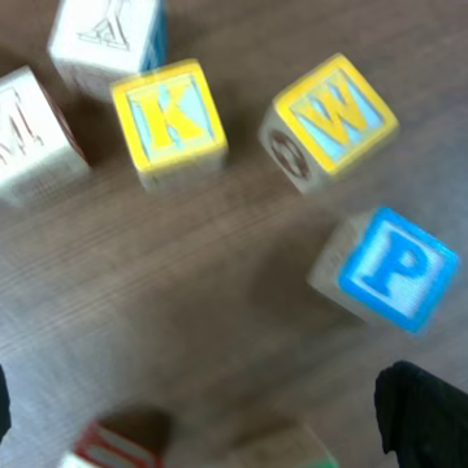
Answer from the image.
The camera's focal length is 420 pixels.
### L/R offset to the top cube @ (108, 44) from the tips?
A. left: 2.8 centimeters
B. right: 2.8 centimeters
A

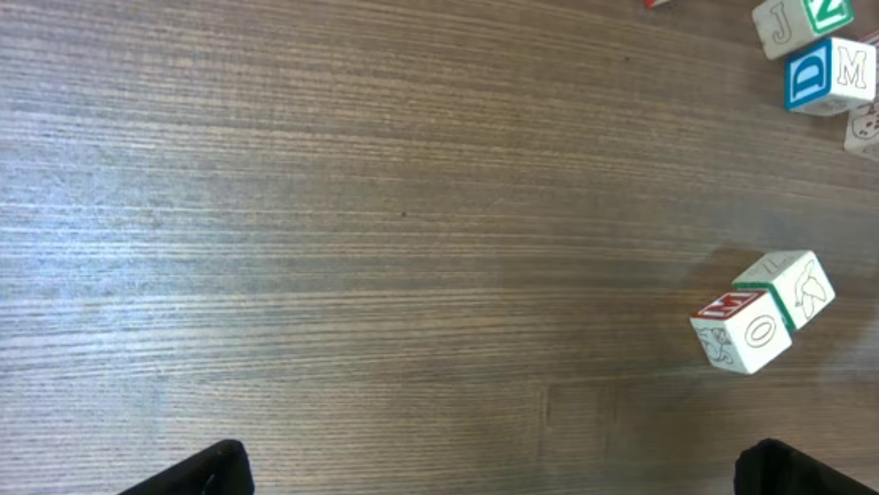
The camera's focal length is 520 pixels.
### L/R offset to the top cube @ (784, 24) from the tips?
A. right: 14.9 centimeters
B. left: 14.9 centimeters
A

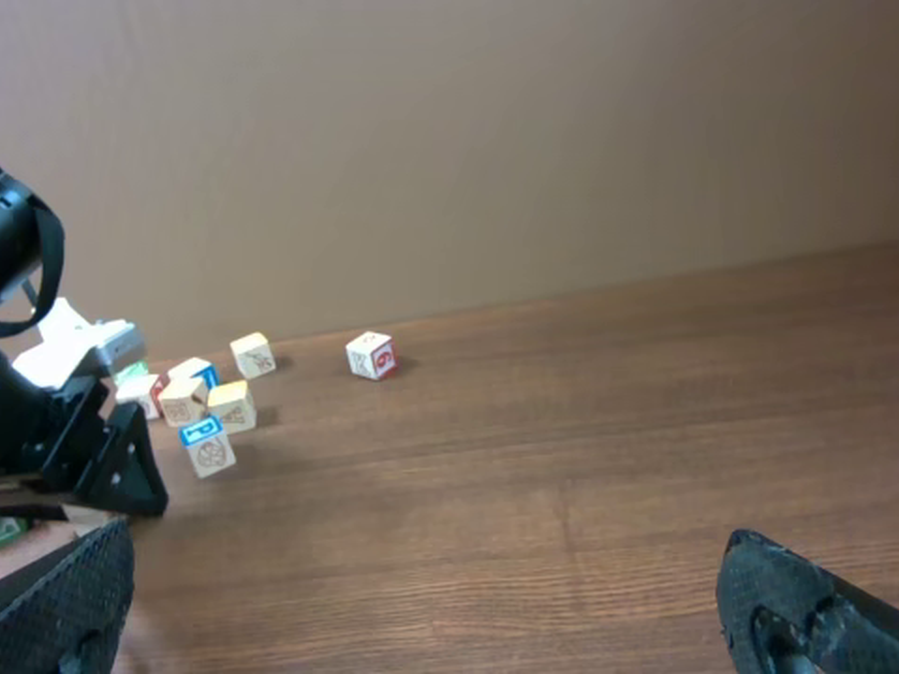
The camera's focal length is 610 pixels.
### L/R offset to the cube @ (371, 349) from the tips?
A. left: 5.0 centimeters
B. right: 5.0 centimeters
A

